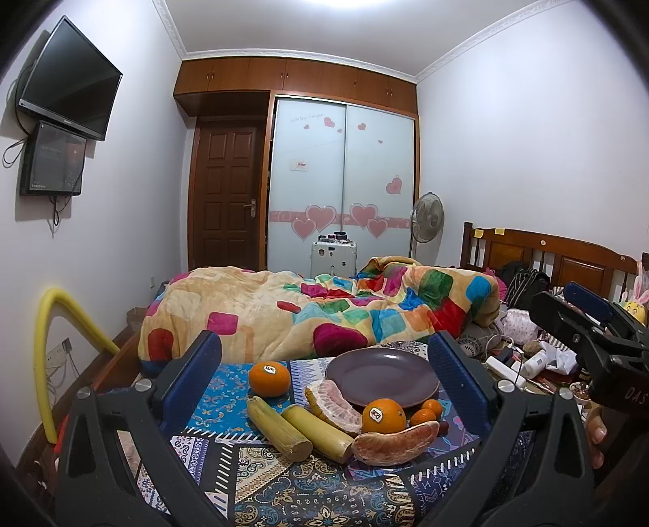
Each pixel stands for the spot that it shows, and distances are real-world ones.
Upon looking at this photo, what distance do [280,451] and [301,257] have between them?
2.095 meters

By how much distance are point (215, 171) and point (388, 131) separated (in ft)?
6.371

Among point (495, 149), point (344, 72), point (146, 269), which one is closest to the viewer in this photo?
point (495, 149)

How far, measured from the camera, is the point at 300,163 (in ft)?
7.080

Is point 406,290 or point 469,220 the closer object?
point 406,290

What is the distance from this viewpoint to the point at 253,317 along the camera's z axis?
70.1 centimetres

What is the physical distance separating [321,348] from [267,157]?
190.9 cm

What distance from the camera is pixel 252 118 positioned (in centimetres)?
248.7

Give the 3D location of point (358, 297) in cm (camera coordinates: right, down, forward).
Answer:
(15.1, 16.5, 111.9)

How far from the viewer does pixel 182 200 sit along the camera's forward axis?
249.0cm

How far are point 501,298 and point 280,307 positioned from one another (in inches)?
46.10

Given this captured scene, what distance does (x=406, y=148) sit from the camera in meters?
2.311

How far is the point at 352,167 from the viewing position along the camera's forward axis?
7.367ft

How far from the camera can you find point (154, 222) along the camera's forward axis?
1845mm

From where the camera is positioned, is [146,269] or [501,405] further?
[146,269]

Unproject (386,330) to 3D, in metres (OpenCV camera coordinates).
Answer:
(0.189, 0.216, 0.738)

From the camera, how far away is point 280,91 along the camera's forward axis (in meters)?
1.931

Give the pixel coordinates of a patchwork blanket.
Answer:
(325,312)
